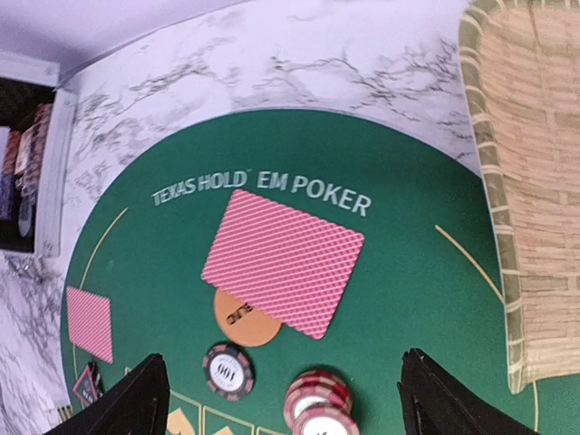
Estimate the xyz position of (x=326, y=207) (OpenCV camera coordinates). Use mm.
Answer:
(25, -5, 177)

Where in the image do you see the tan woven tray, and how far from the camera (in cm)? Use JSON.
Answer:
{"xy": [526, 181], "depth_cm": 11.5}

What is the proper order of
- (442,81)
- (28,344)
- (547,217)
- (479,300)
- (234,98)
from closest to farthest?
(547,217), (479,300), (442,81), (234,98), (28,344)

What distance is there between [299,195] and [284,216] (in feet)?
0.050

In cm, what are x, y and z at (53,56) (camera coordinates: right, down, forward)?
(-31.8, -22.0, 31.3)

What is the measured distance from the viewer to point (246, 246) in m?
0.193

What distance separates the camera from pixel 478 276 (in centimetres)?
13.8

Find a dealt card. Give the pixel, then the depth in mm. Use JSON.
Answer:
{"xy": [283, 263], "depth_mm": 182}

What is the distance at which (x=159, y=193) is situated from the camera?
23.3 centimetres

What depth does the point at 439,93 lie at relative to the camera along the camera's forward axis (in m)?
0.158

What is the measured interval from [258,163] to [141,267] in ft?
0.422

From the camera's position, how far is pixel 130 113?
0.879 feet

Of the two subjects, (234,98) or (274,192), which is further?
(234,98)

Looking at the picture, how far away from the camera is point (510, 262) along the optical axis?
0.106m

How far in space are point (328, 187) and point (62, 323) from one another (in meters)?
0.335

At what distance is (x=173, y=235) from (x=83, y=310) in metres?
0.154

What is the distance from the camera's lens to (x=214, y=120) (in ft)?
0.718

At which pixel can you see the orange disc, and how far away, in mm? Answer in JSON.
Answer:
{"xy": [243, 324], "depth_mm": 187}

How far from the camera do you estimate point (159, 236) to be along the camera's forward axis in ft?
0.748

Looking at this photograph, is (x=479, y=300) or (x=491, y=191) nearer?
(x=491, y=191)
